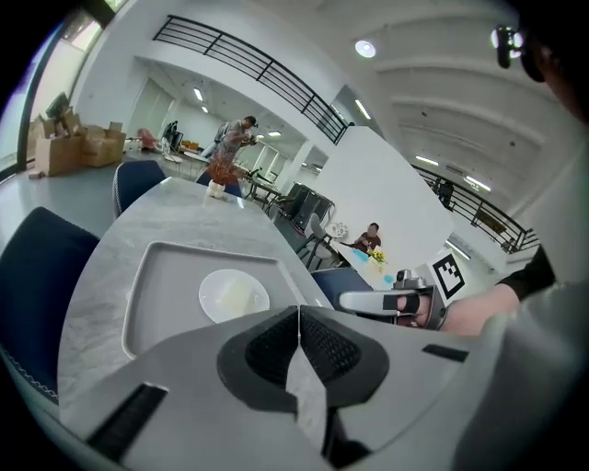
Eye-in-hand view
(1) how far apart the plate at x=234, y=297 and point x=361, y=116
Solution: Around 6.363m
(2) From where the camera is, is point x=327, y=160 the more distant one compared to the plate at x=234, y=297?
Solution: Yes
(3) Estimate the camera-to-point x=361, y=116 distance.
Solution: Around 3.916m
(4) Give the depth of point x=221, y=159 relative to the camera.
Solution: Around 0.615m
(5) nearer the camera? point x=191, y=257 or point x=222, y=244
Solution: Point x=191, y=257
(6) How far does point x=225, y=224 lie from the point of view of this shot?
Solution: Around 0.536m
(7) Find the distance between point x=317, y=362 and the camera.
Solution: Around 0.078m
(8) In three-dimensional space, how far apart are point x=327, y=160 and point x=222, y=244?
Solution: Around 4.772m
